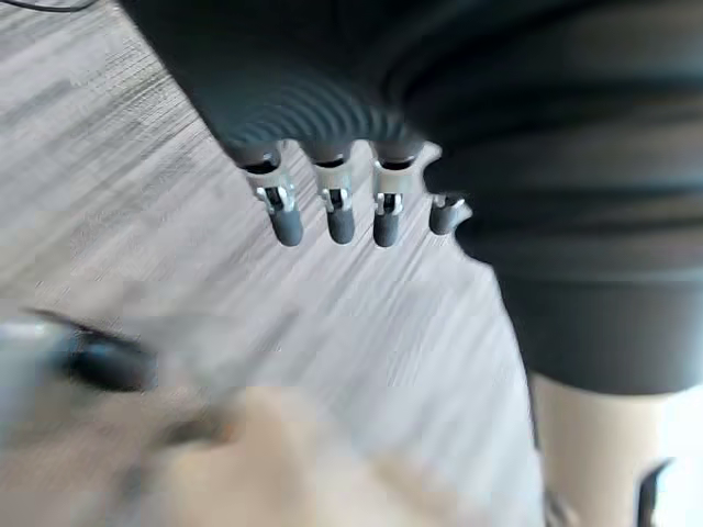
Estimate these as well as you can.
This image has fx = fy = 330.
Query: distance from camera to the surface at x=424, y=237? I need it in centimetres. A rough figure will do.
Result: Around 84 cm.
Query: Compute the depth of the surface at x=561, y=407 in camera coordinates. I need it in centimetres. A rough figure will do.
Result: It's 8 cm away.
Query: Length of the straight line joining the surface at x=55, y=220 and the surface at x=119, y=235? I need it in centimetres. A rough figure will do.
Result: About 9 cm apart.
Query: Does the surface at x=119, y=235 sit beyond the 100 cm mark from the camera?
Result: nope
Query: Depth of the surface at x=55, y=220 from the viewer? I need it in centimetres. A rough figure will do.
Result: Its depth is about 54 cm.
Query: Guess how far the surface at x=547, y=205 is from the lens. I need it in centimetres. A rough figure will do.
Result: Somewhere near 6 cm.
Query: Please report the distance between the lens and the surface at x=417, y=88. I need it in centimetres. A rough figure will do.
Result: Depth: 6 cm.
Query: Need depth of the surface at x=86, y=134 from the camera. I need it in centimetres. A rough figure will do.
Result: Depth: 59 cm.
